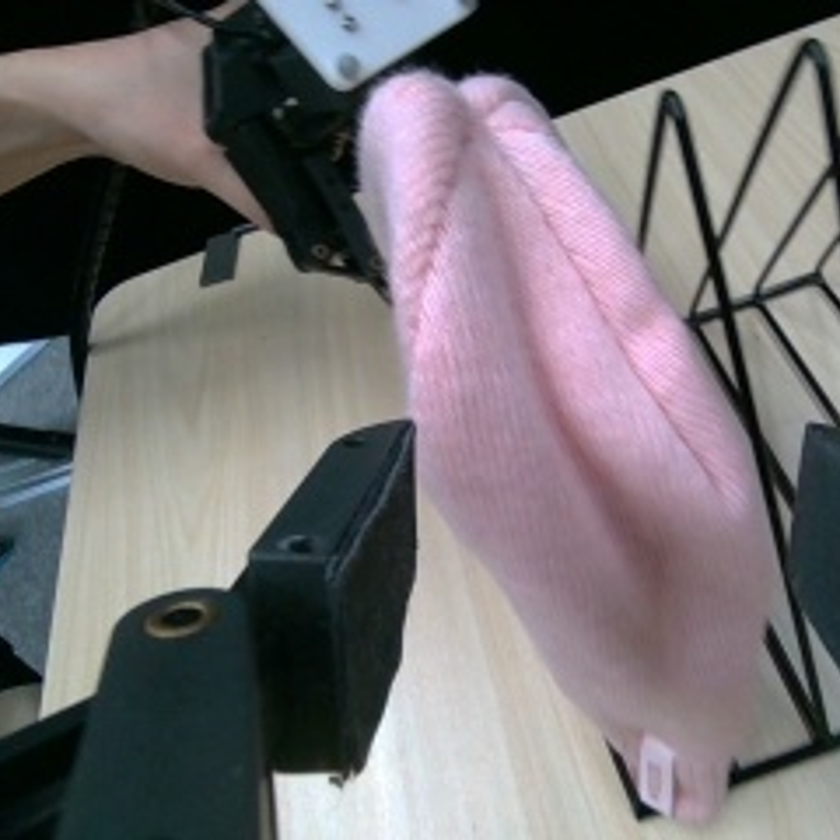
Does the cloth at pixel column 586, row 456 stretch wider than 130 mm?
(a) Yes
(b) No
b

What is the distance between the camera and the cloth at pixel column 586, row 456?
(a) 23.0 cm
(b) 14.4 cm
b

